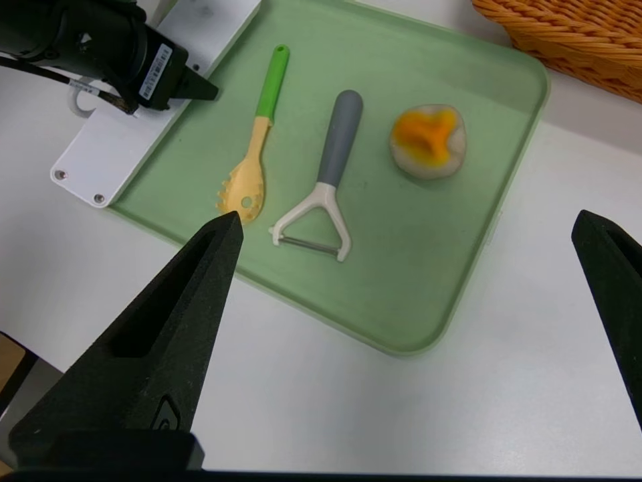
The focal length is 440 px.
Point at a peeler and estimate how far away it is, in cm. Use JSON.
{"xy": [348, 101], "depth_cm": 36.2}
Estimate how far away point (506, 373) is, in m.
0.314
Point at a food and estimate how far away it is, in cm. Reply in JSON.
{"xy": [429, 131], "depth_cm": 32.0}
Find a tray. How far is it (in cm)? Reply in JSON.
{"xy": [384, 295], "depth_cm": 34.1}
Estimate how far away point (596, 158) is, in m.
0.341
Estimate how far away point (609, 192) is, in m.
0.333
